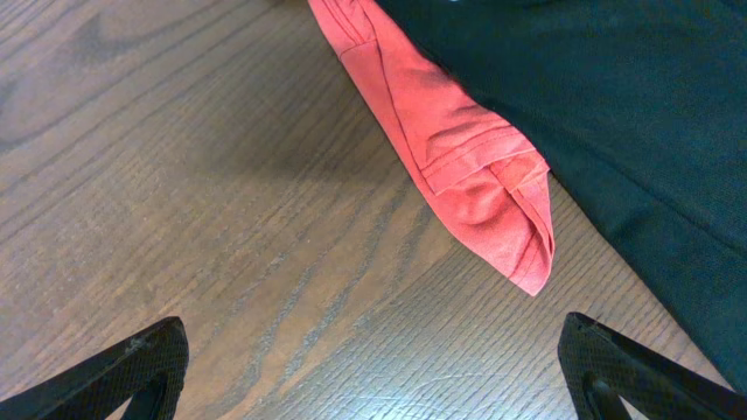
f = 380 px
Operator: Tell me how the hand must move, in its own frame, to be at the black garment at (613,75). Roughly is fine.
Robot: 15 centimeters to the right, 5 centimeters up, 17 centimeters forward
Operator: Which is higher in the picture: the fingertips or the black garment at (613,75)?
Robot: the black garment at (613,75)
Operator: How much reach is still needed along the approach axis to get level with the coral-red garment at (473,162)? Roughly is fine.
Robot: about 13 centimeters
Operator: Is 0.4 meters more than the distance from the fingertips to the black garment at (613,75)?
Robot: yes
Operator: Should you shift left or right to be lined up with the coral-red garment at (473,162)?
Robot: right
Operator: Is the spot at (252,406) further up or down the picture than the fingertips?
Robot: down
